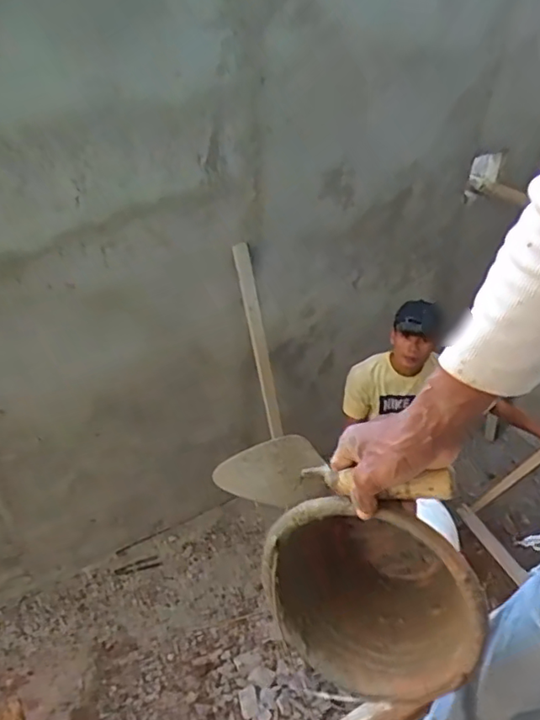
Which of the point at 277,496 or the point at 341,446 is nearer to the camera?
the point at 341,446

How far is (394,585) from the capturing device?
0.799m

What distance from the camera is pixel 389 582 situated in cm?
80.4

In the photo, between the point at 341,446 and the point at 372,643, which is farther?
the point at 372,643

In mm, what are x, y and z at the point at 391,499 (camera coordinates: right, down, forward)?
(127, 145, 592)

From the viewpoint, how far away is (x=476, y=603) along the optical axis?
57.9 centimetres

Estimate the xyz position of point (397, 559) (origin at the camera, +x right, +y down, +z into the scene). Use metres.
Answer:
(0.183, 0.286, 0.811)

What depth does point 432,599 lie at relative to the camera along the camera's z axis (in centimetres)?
74.1

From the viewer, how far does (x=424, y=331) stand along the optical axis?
2.265 meters

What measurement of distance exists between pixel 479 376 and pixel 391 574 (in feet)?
1.429

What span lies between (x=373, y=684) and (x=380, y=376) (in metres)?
1.867

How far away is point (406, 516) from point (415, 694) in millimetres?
228

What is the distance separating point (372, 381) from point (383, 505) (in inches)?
76.76

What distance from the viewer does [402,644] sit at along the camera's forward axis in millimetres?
704

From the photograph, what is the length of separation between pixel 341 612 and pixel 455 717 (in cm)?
22.7

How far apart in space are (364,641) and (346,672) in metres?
0.043

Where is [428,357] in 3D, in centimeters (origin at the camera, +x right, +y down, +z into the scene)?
(65.1, -0.9, 232.3)

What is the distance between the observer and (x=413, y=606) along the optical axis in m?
0.754

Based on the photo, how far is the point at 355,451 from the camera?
578mm

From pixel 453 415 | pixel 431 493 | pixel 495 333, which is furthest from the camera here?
pixel 431 493

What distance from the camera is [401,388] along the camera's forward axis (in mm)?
2503

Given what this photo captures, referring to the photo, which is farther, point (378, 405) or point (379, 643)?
point (378, 405)

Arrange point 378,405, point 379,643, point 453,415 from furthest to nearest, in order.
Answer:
point 378,405
point 379,643
point 453,415
